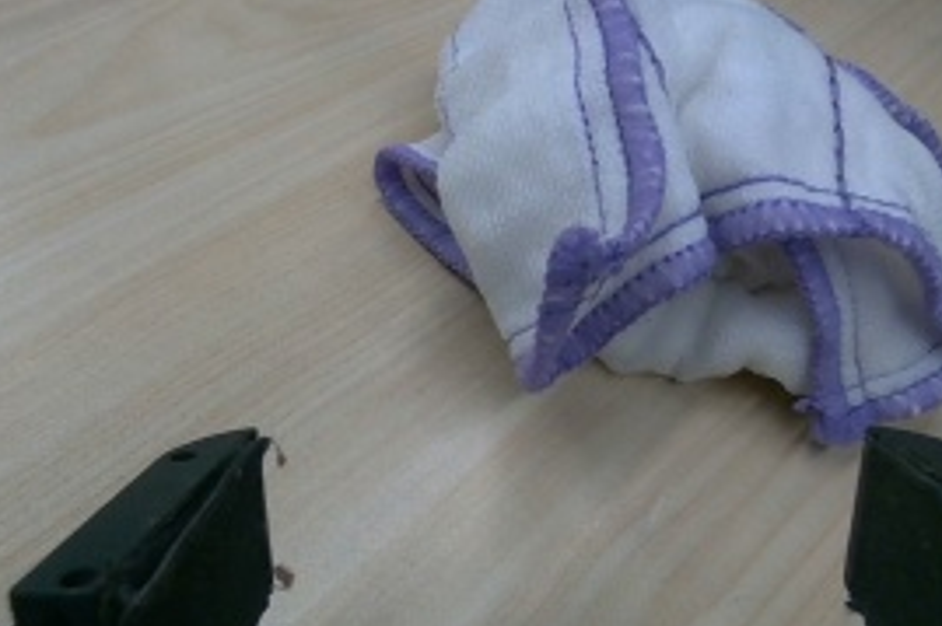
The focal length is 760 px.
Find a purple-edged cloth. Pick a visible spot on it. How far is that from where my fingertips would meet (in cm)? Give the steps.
Where the fingertips would meet: pixel (565, 463), depth ≈ 11.4 cm
Purple-edged cloth: pixel (677, 187), depth ≈ 12.7 cm
Forward = object depth − fingertip depth = 12.7 − 11.4 = 1.3 cm
Right of the fingertips ≈ 2.0 cm
Down from the fingertips ≈ -4.5 cm
Distance = √(forward² + right² + down²) = √(1.3² + 2.0² + (-4.5)²) = 5.1 cm
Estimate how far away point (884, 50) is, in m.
0.250
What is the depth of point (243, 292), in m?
0.159
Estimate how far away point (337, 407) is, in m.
0.146
